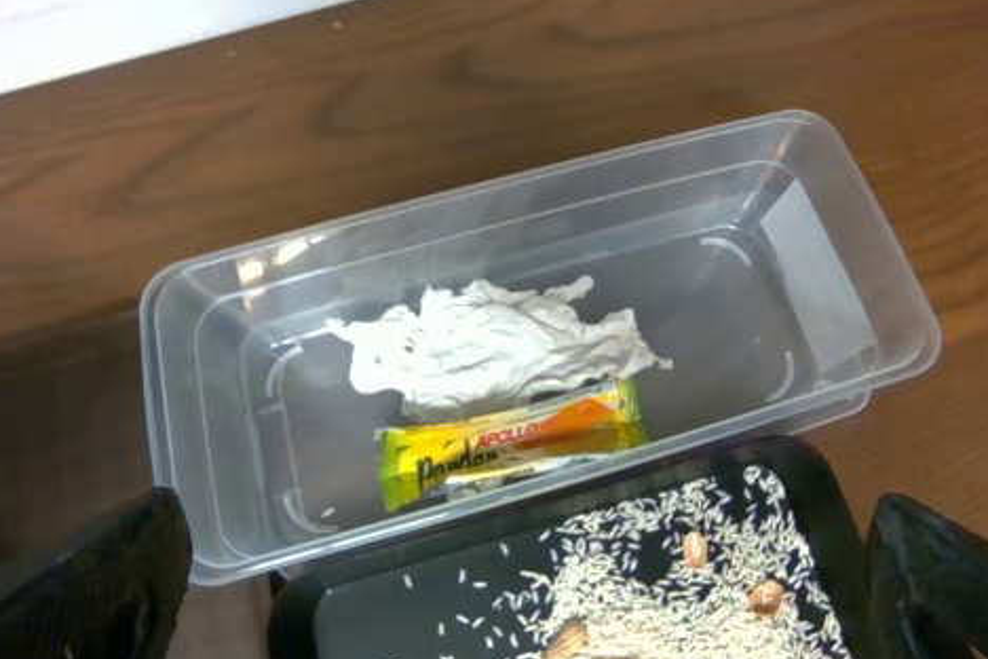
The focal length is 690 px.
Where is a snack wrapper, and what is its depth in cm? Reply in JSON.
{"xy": [587, 421], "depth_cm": 35.3}
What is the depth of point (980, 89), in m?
0.464
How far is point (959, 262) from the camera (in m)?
0.417
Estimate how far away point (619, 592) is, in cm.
34.4
